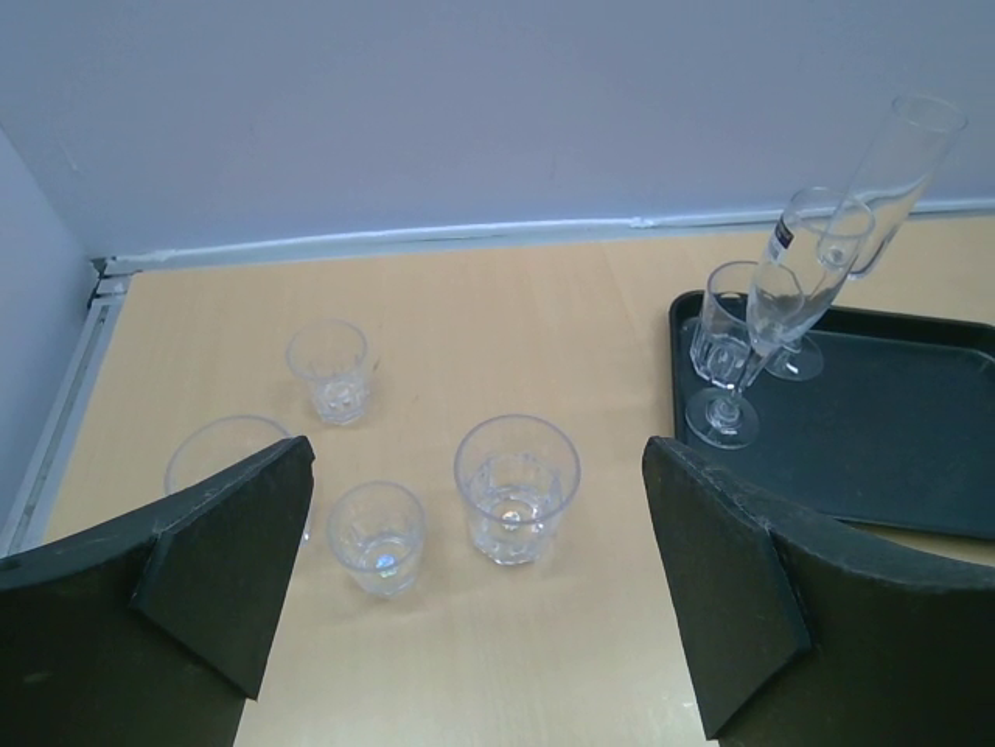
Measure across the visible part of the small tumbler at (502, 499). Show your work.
Real span ≈ 10.4 cm
Edge pixels: (478, 548), (542, 420)
Span in the image = sqrt((542 - 478)^2 + (548 - 420)^2) = 143 px
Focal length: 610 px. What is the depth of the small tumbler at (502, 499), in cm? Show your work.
Distance from the camera = focal length * real span / span in the image = 610 * 10.4 / 143 = 44.4 cm
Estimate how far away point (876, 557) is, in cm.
7.4
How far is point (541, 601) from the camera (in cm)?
43.4
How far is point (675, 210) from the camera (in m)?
0.730
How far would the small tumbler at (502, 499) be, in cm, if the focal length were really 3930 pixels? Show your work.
Distance from the camera = focal length * real span / span in the image = 3930 * 10.4 / 143 = 285.8 cm
